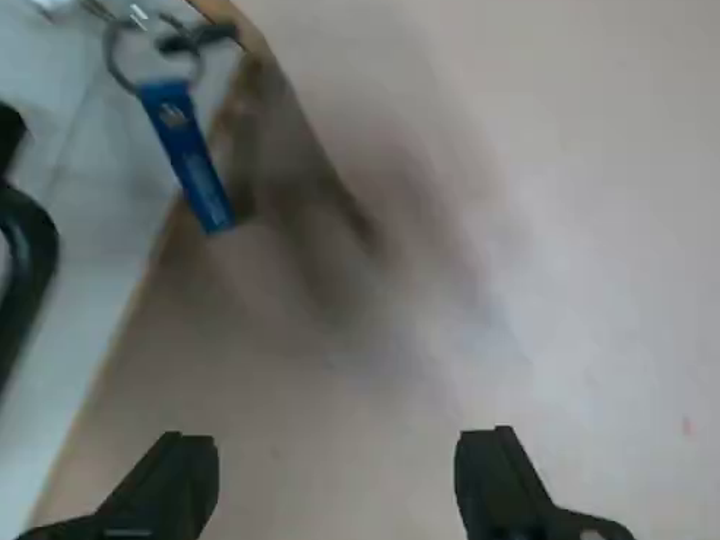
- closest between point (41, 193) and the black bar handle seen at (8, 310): The black bar handle seen at (8, 310)
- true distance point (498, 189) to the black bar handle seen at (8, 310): 0.221 m
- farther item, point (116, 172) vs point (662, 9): Point (662, 9)
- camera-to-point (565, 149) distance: 0.283 m
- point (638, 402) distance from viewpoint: 0.293 m
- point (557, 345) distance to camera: 0.295 m
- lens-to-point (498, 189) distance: 0.290 m
